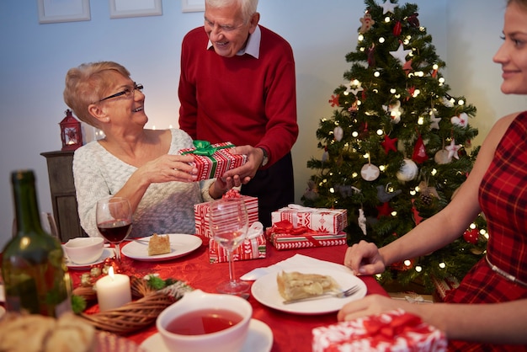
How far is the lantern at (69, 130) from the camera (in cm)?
366.6
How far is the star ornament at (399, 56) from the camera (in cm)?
305.1
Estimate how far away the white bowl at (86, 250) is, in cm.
136.6
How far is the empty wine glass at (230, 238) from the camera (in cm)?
114.9
